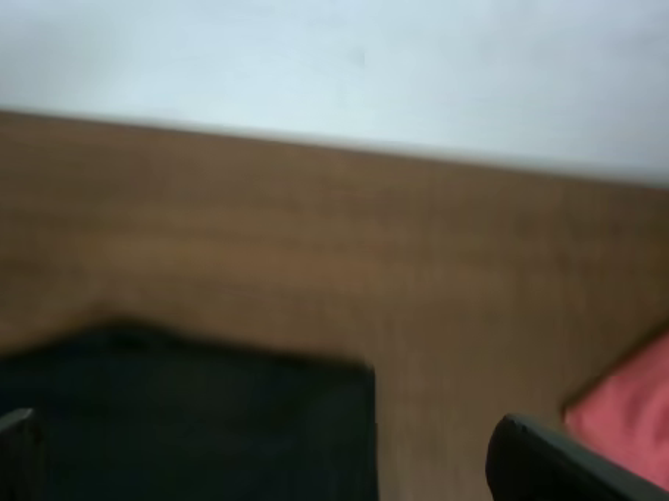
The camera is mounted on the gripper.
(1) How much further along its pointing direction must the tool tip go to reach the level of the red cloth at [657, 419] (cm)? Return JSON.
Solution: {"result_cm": 19.5}
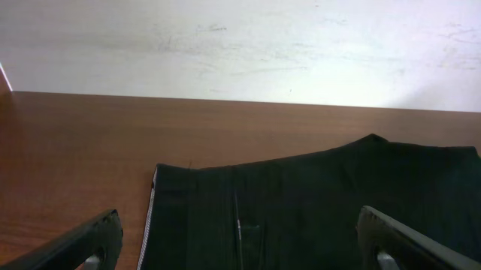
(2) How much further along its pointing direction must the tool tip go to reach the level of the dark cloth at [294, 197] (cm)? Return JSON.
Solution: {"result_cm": 19.9}
